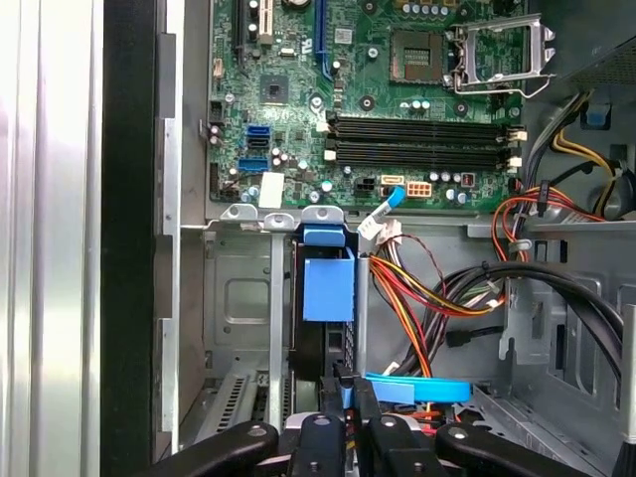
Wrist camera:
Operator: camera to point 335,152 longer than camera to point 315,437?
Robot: yes
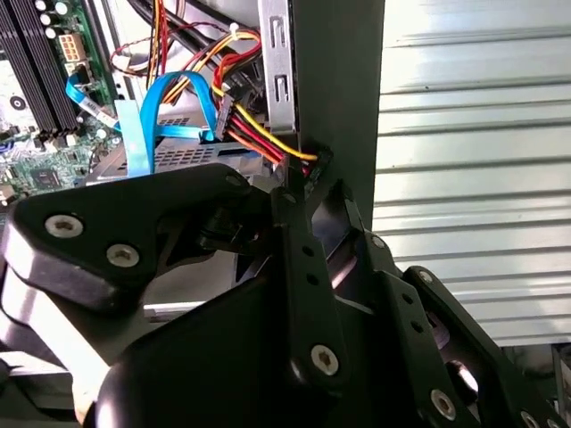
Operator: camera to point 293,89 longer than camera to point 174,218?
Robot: yes
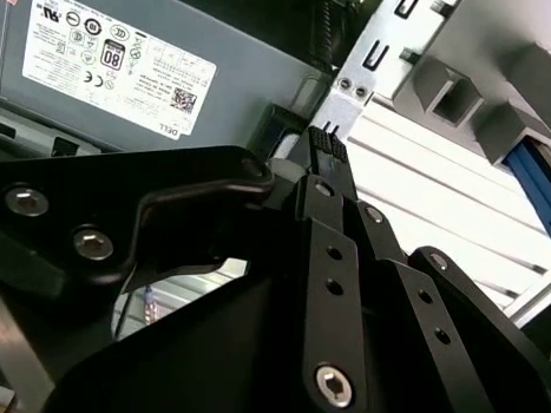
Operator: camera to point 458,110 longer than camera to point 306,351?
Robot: yes
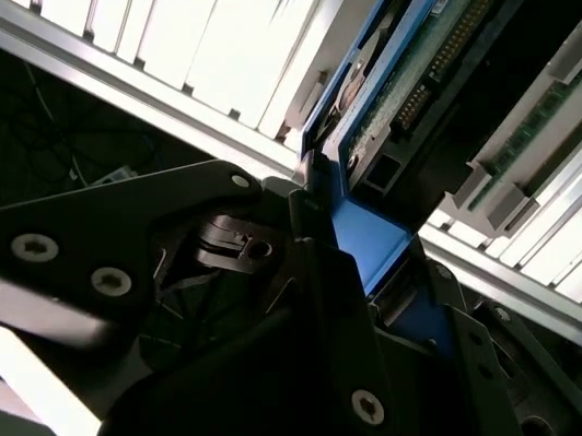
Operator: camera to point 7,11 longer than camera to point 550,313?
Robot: no
